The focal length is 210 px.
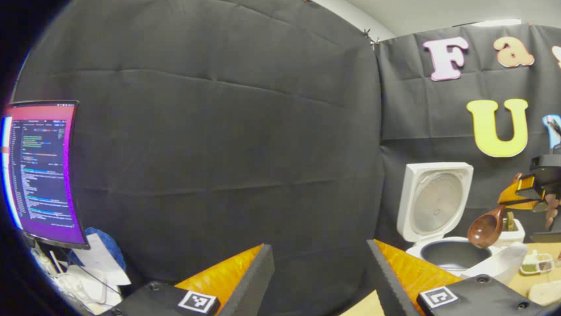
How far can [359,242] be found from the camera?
1.082 metres

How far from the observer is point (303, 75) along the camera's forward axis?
0.896 meters

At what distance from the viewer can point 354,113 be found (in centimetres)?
108.5

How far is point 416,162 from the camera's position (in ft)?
3.131

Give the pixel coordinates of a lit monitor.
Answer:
(39,171)

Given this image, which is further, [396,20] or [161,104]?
[396,20]

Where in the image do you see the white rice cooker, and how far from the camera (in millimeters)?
(449,253), 423 millimeters

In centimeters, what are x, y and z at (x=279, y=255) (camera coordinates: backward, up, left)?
(-83.2, -48.7, 1.9)

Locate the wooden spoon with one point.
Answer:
(487, 229)

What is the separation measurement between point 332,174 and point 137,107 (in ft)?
2.877

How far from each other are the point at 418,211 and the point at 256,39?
35.87 inches

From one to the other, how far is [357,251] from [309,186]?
604mm

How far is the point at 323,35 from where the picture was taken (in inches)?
38.11

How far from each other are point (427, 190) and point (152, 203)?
804 mm

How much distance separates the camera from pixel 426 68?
928mm

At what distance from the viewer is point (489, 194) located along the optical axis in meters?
0.616

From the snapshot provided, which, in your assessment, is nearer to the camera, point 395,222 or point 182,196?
point 182,196

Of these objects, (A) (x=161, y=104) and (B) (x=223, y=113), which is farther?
(B) (x=223, y=113)

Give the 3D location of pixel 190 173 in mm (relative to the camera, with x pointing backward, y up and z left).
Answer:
(-636, -56, 292)

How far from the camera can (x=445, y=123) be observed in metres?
0.835
